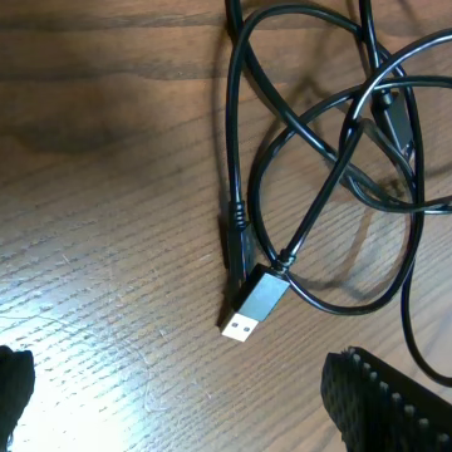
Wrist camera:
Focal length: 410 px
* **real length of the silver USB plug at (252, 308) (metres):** 0.03
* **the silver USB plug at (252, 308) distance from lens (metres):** 0.17
